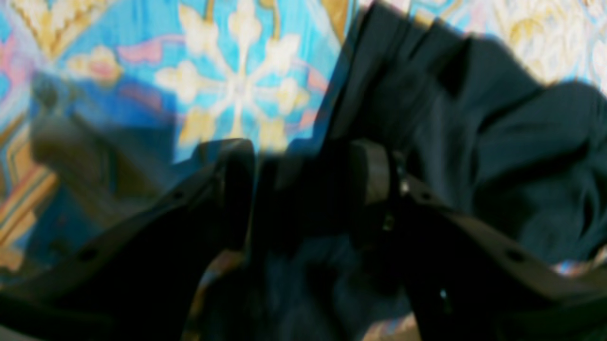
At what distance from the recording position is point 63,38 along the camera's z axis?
0.080 meters

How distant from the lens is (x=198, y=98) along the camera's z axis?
0.097 meters

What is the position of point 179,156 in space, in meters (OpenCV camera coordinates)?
(-0.051, -0.007, 0.101)

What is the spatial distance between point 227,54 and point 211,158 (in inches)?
1.61

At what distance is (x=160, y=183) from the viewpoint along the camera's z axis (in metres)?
0.102

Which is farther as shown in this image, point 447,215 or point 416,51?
point 416,51

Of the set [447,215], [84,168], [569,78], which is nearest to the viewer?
[447,215]

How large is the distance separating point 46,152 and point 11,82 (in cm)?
2.3

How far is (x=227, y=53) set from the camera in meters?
0.096

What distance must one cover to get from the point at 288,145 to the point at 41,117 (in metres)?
0.085

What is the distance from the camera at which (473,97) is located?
0.131m

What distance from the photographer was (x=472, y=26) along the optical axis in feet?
0.422

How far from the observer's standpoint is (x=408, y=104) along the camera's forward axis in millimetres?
110

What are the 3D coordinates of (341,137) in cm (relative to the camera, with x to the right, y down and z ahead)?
(1.4, -1.5, 11.0)

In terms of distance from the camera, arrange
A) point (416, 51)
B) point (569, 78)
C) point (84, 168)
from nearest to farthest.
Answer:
point (84, 168), point (416, 51), point (569, 78)

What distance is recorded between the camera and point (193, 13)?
0.089m

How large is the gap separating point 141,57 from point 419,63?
11.2 centimetres

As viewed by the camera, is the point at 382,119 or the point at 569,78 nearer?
the point at 382,119

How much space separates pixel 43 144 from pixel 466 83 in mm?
173

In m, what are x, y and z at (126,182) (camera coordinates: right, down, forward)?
(-0.069, 0.004, 0.098)

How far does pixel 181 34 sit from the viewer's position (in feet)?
0.293

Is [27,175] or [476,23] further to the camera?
[476,23]

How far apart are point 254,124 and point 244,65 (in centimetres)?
2.3
